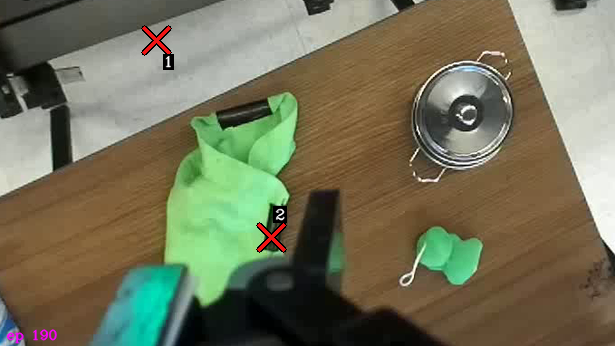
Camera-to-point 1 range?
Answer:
Estimated at 1333 millimeters.
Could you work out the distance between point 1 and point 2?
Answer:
roughly 789 millimeters
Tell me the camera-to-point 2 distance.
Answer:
Approximately 657 millimeters.
